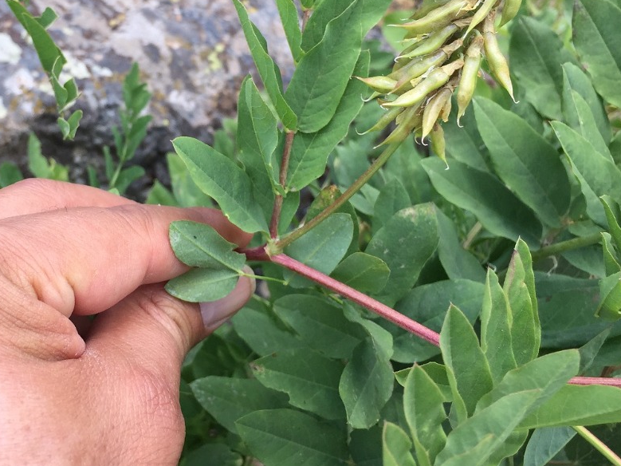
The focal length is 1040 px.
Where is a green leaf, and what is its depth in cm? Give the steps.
Pixel: (324, 74)
Endpoints: (300, 132), (354, 4)
Apparent size = √((354 − 300)² + (132 − 4)²) = 139 px
Actual size ≈ 3.7 cm
Distance from the camera = focal length × actual size / apparent size = 1040 × 3.7 / 139 = 27.7 cm
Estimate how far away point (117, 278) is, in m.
0.300
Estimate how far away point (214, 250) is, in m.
0.303
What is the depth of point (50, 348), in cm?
27.9
